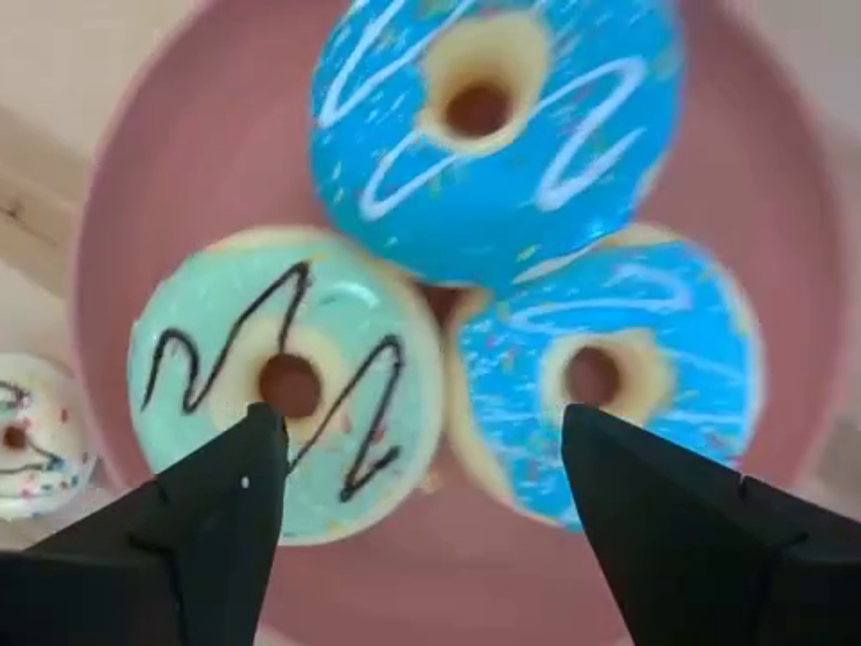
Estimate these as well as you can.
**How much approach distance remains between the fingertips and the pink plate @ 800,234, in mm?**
52 millimeters.

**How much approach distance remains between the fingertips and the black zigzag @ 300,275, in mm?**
34 millimeters.

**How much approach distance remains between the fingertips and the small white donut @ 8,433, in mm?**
52 millimeters.

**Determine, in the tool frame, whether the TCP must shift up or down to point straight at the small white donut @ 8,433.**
Down.

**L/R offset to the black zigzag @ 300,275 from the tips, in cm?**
2.7 centimeters to the left.

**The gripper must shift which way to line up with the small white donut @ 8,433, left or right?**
Left.

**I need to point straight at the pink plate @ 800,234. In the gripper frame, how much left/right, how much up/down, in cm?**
10.0 centimeters to the right, 2.6 centimeters up.

